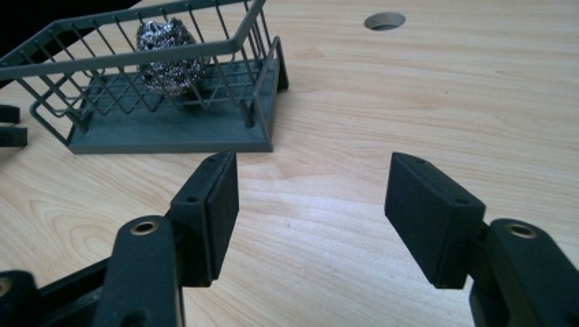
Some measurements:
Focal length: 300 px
the spot at pixel (99, 229) ↔ the spot at pixel (436, 229) distance (cm): 26.0
distance from camera to the spot at pixel (333, 109) (cm): 28.0
the spot at pixel (448, 141) observed depth (cm): 23.0
farther item, the spot at pixel (131, 26) vs the spot at pixel (436, 229): spot at pixel (131, 26)
